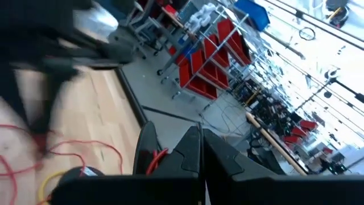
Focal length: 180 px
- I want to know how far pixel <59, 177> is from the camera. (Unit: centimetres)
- About 24.9 cm
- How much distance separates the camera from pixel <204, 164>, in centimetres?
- About 8.9 cm
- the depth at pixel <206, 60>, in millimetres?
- About 2989 mm
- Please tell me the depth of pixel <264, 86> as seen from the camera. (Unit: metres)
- About 4.403 m
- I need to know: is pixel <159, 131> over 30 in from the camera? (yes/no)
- Yes
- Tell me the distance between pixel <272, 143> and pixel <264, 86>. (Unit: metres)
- About 2.790 m
